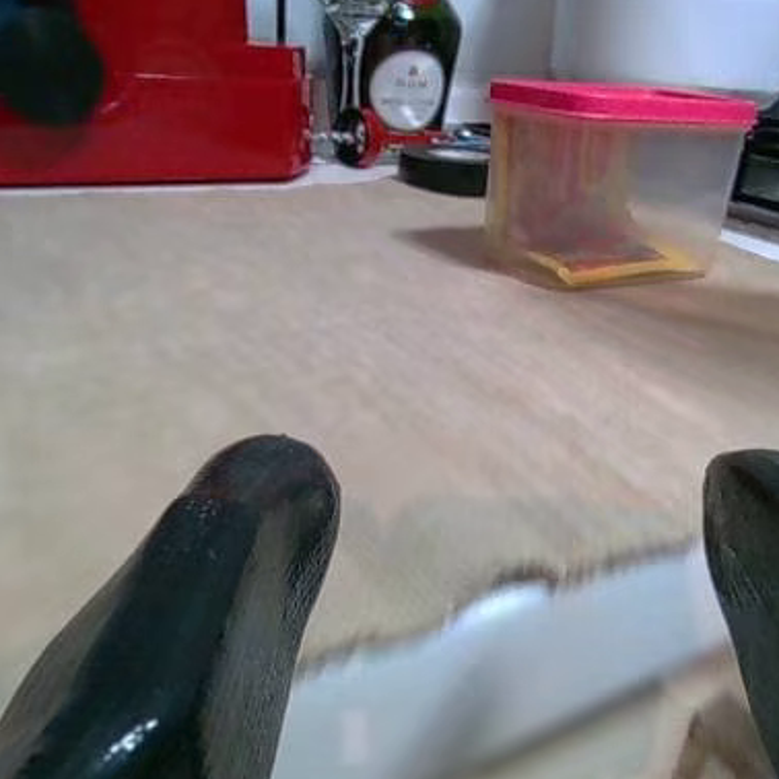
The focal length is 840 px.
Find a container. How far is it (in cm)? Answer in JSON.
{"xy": [613, 174], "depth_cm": 29.8}
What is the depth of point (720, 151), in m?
0.316
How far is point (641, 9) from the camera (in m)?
0.587
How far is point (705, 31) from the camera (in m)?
0.582
